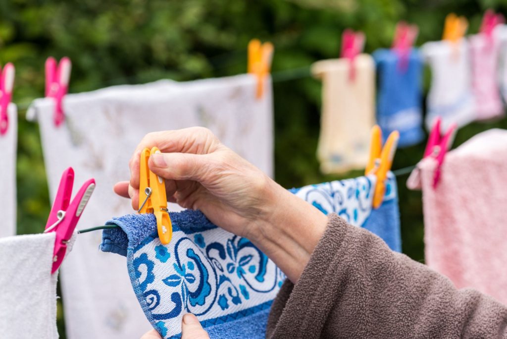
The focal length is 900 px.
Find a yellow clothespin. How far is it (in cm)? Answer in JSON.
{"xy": [154, 197], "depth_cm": 76.1}
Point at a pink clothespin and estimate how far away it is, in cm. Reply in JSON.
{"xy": [66, 213], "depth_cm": 72.8}
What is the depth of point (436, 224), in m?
0.98
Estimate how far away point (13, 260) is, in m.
0.71
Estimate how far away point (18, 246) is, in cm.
71.2
